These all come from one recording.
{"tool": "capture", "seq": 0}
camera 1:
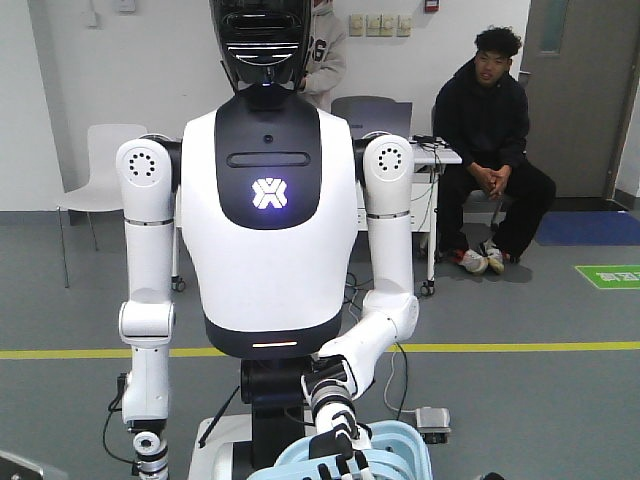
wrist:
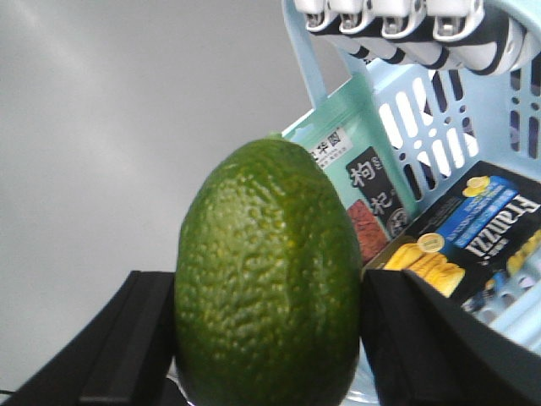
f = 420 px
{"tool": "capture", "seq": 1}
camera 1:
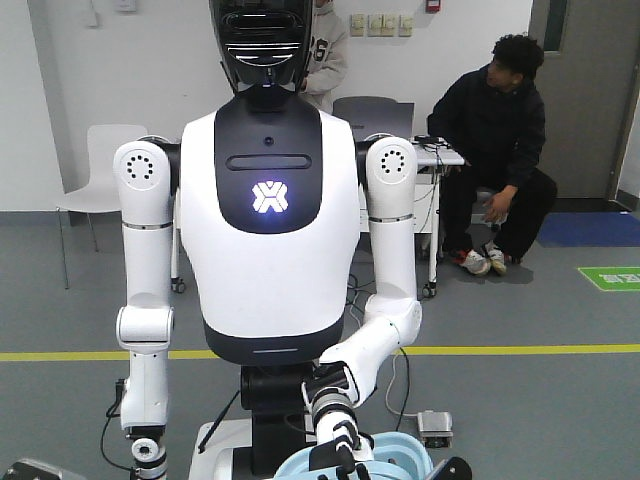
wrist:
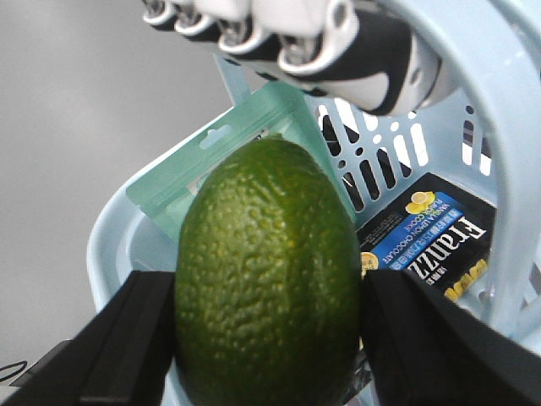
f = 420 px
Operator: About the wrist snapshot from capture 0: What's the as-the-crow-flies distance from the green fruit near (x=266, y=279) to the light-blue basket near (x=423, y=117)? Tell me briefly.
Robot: About 14.1 in.
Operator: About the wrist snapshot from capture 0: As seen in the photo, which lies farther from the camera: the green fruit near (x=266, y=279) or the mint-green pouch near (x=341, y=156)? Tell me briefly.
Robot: I think the mint-green pouch.
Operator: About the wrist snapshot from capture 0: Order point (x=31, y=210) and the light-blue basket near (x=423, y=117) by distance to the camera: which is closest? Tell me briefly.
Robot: That's the light-blue basket near (x=423, y=117).
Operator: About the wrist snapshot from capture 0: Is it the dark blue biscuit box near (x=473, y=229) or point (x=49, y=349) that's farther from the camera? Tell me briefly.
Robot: point (x=49, y=349)
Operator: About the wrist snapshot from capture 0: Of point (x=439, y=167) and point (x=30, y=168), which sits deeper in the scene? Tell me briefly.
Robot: Point (x=30, y=168), it's more distant.
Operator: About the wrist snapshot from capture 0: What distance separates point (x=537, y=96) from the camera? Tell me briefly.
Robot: 14.7 in or so.
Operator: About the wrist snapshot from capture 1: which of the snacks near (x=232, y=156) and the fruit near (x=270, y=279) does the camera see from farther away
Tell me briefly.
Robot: The snacks is further away.
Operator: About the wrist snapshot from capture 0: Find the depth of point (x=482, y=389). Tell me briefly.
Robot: 2.9 in or so.
